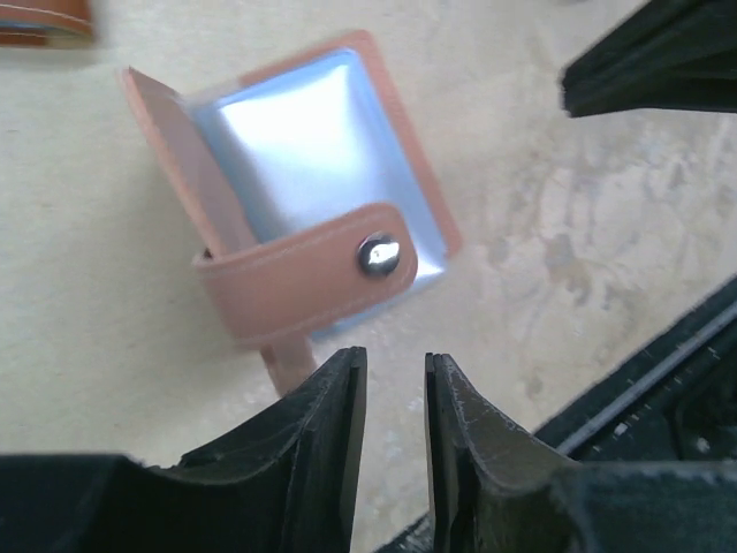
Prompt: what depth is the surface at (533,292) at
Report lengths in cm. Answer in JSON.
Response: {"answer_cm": 27}

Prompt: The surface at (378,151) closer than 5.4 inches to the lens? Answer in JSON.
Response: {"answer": false}

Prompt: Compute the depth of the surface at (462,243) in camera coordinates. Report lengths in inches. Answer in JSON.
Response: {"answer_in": 10}

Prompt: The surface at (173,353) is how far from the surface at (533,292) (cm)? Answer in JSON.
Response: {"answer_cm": 18}

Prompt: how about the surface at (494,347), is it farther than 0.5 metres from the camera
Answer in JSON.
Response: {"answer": false}

